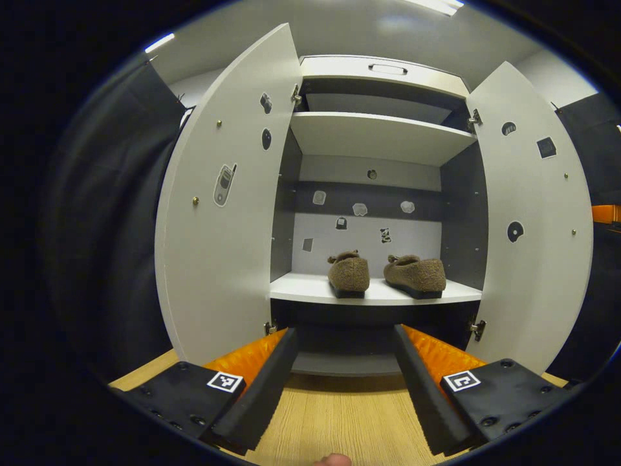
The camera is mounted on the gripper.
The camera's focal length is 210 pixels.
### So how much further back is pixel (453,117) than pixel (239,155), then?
approx. 197mm

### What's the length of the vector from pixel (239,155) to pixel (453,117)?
approx. 656mm

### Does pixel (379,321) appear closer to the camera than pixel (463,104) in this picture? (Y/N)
N

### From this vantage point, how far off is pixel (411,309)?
approx. 608mm

